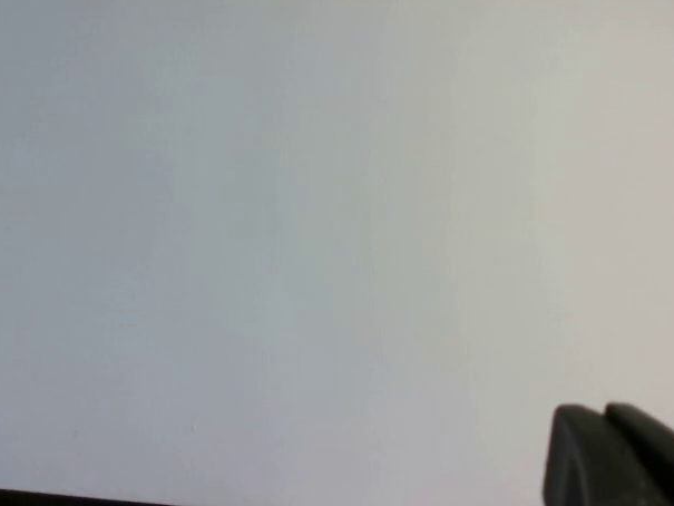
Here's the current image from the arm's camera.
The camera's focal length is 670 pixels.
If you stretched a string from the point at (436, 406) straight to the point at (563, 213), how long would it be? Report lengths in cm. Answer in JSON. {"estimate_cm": 19.5}
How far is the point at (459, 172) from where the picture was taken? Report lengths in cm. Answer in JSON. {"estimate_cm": 56.8}
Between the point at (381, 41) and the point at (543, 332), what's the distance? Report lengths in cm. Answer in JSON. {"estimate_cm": 27.9}
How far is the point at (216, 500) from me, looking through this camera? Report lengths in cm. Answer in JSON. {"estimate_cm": 55.8}
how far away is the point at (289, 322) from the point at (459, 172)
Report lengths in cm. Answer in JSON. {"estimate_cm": 19.3}
